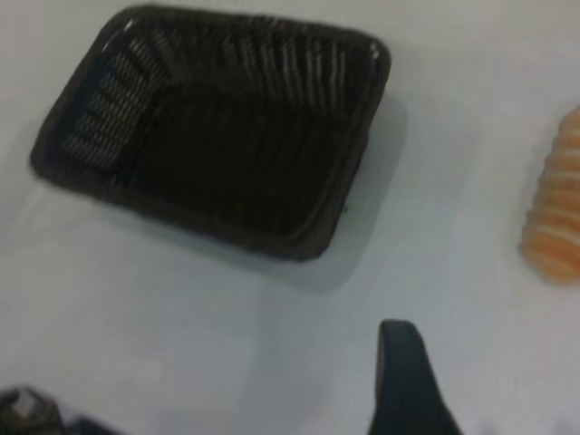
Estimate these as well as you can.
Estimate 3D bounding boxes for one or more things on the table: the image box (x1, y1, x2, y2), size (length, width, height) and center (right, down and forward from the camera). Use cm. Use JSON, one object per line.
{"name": "black wicker basket", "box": [31, 6, 391, 259], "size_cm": [27.9, 19.1, 11.2], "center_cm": [-6.1, -7.0, 50.6]}

